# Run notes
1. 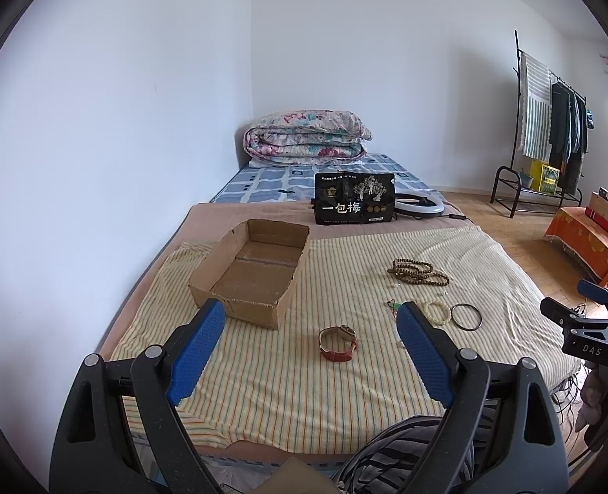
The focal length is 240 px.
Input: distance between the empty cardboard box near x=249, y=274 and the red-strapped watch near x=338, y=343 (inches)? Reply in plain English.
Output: The empty cardboard box near x=249, y=274 and the red-strapped watch near x=338, y=343 sit about 9.2 inches from each other.
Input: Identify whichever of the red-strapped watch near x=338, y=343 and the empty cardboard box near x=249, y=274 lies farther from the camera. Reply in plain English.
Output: As for the red-strapped watch near x=338, y=343 and the empty cardboard box near x=249, y=274, the farther away is the empty cardboard box.
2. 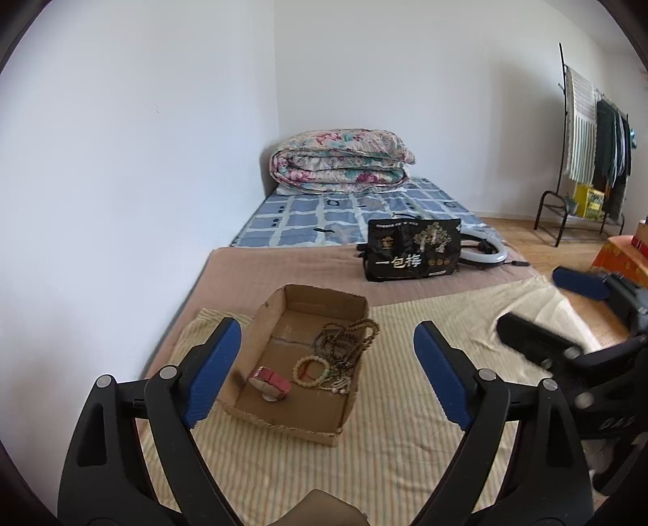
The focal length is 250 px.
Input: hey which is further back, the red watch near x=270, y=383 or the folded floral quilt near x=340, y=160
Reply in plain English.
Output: Out of the red watch near x=270, y=383 and the folded floral quilt near x=340, y=160, the one further from the camera is the folded floral quilt.
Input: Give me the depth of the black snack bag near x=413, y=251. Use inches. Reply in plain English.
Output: The black snack bag near x=413, y=251 appears at a camera distance of 21.6 inches.
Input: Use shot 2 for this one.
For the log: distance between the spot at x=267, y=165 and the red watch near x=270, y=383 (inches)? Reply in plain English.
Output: distance from the spot at x=267, y=165 to the red watch near x=270, y=383 is roughly 48.2 inches
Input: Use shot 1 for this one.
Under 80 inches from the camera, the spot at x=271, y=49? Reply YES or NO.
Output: YES
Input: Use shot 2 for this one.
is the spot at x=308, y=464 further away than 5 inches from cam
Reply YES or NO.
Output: YES
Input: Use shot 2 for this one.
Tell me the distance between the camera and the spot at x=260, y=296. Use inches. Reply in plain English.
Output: The spot at x=260, y=296 lies at roughly 21.0 inches from the camera.
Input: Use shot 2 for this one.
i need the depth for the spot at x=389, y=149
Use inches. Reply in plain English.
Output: The distance between the lens and the spot at x=389, y=149 is 43.9 inches.
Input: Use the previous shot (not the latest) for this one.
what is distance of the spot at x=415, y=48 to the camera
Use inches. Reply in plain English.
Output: Measured from the camera, the spot at x=415, y=48 is 49.7 inches away.
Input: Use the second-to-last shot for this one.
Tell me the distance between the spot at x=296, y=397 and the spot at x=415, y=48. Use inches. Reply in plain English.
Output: In the real scene, the spot at x=296, y=397 and the spot at x=415, y=48 are separated by 86.1 inches, point to point.
